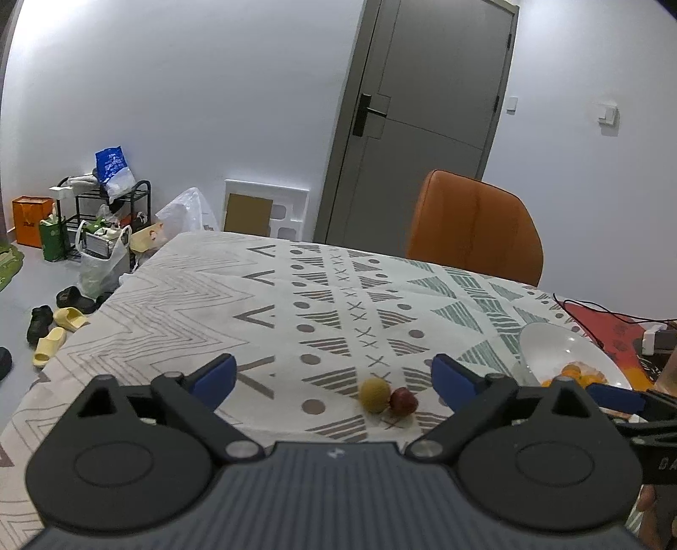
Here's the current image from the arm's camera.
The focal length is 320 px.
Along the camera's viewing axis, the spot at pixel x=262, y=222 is 164 centimeters out.
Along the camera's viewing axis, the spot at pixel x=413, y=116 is 147 centimeters out.
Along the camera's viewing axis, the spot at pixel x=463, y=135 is 153 centimeters out.
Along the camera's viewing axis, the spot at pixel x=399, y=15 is 118 centimeters out.
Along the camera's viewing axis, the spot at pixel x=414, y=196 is 168 centimeters out.
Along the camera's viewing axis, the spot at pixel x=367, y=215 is 172 centimeters out.
